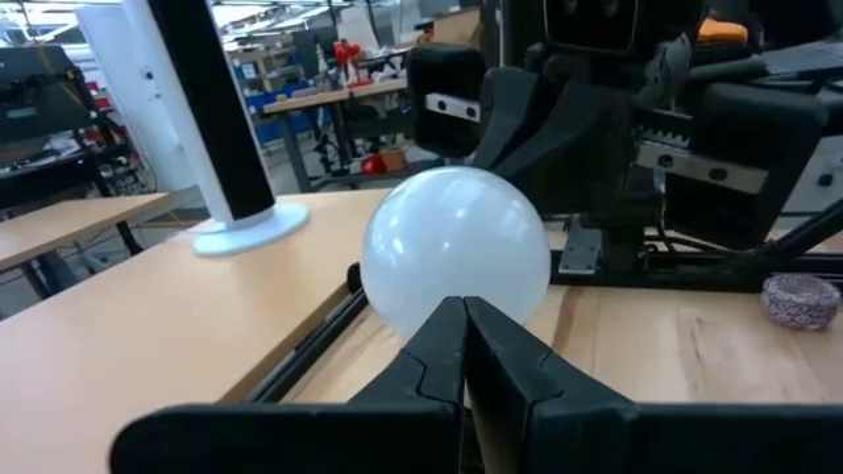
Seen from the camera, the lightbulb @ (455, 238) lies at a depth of 13 centimetres.
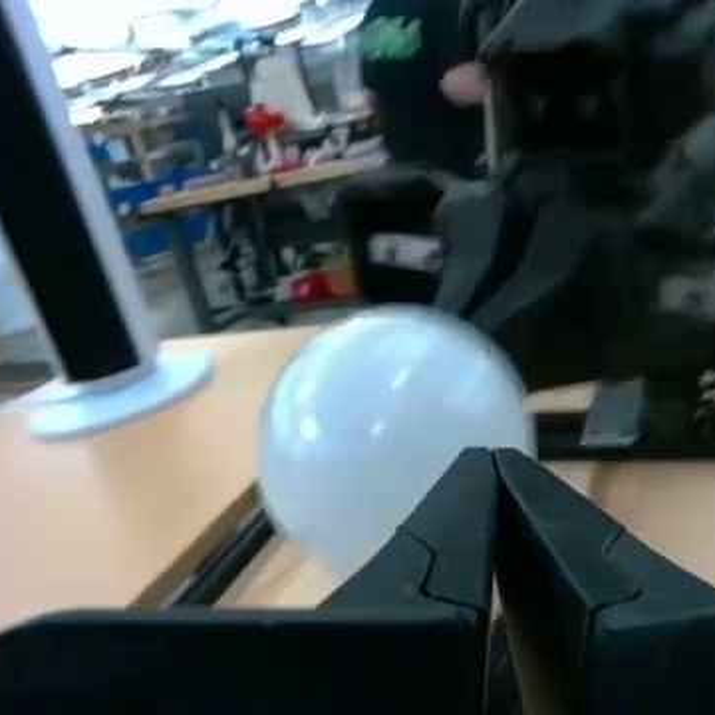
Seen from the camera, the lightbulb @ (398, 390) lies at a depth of 13 centimetres.
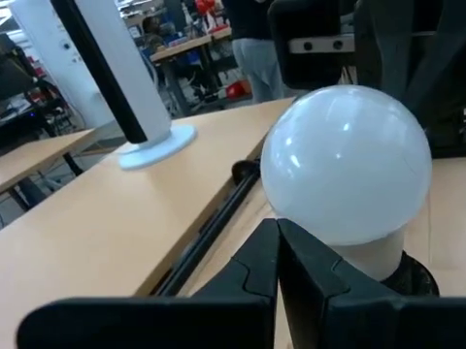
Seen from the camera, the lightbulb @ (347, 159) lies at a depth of 10 centimetres.
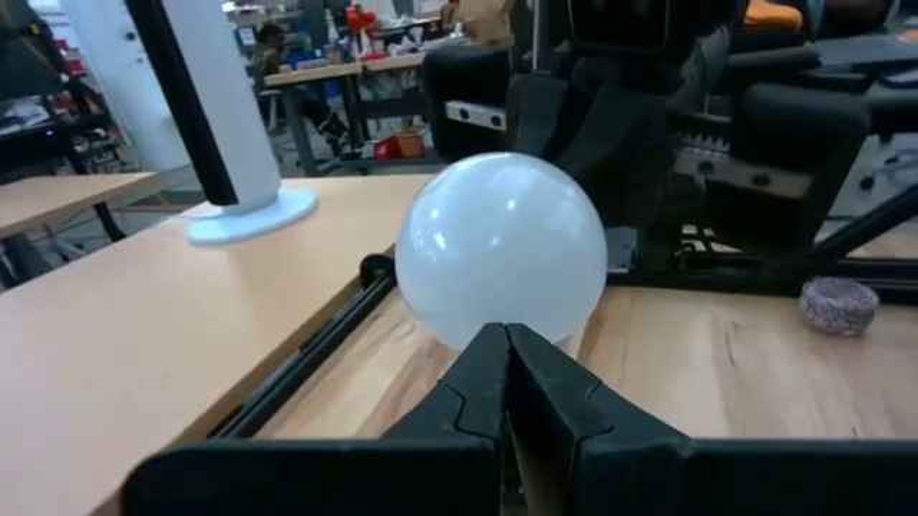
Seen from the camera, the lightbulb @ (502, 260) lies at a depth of 11 centimetres.
